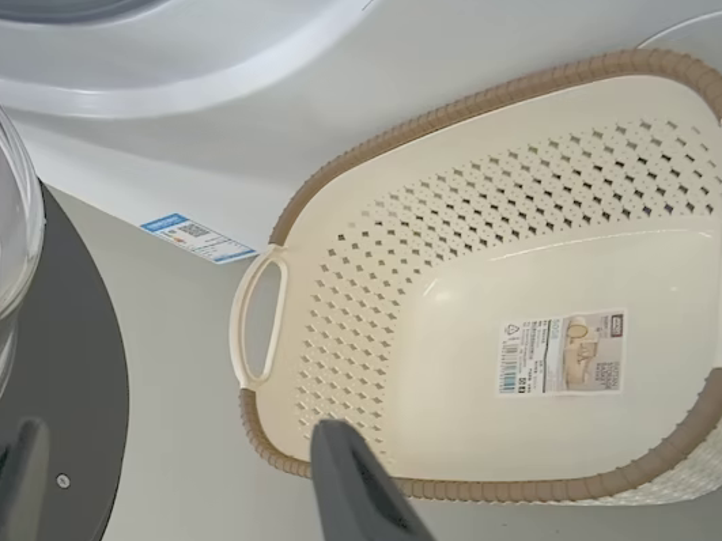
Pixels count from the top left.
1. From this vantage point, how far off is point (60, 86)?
47.1 cm
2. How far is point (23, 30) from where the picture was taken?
42.6 cm
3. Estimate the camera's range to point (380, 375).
55.5 cm
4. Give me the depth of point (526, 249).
53.9 cm
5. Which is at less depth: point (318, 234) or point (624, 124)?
Point (624, 124)
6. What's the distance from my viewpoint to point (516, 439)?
48.2 cm
